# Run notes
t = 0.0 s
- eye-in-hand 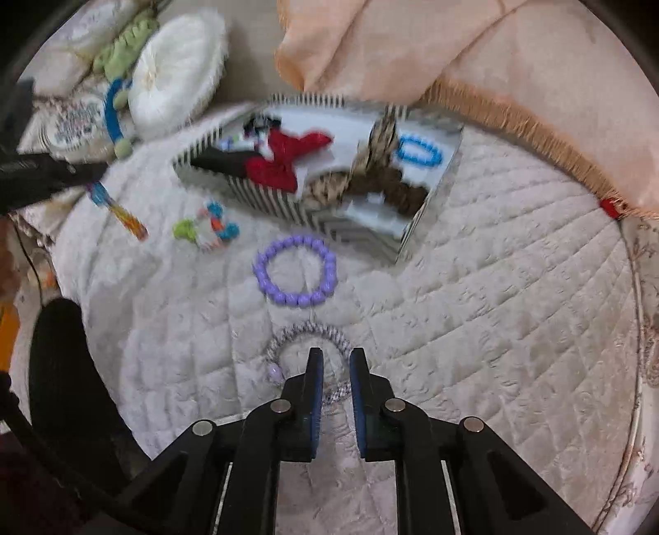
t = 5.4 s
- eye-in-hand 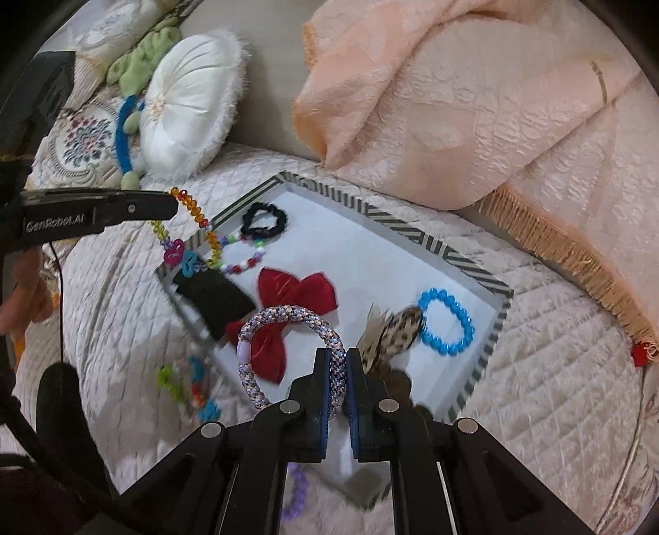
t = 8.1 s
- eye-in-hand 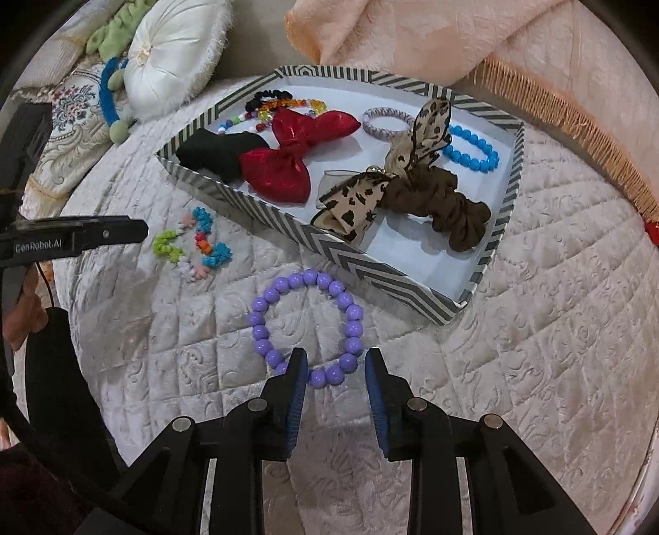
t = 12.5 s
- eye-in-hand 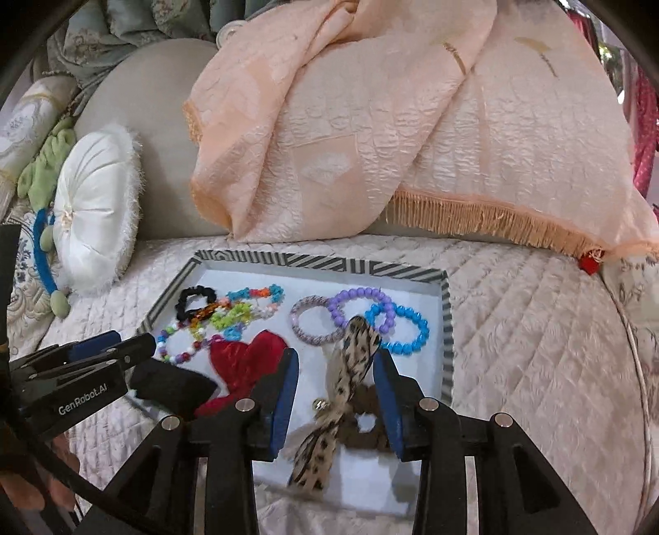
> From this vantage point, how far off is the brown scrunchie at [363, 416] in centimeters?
17
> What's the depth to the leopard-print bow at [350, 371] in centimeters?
19
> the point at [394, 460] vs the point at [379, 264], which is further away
point at [379, 264]
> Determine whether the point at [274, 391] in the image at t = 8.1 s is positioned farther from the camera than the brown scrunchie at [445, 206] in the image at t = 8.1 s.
No
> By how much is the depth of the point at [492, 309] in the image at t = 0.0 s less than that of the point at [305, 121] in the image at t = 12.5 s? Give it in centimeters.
11
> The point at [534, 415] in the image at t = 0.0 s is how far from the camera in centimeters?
12
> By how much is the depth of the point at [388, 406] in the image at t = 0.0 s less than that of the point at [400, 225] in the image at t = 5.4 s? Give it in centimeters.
18
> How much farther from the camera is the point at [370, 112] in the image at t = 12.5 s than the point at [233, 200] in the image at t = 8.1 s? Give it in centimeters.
7
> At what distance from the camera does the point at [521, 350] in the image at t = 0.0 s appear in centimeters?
15
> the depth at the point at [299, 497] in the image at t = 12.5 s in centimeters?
15
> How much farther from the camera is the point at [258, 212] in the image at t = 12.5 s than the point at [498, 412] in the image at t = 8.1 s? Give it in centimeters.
26
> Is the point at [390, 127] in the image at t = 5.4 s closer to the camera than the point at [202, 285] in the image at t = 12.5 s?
Yes
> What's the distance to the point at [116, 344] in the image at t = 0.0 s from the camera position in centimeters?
18
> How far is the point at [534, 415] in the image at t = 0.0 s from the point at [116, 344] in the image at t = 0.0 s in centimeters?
37
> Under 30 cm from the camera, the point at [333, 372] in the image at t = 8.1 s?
Yes
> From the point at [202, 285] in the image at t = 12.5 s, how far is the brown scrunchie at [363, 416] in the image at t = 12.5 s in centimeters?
28
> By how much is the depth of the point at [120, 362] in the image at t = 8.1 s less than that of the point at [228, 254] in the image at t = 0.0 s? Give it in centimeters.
7
